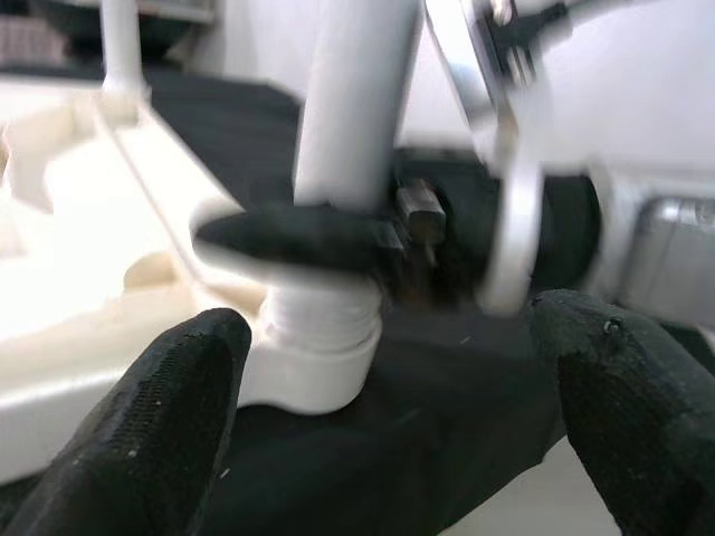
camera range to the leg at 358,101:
0.141 m
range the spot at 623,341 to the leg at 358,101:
0.103 m
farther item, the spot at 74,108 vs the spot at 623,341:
the spot at 74,108
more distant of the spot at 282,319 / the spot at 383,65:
the spot at 282,319
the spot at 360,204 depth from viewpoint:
0.152 m
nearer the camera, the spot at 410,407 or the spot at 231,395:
the spot at 231,395
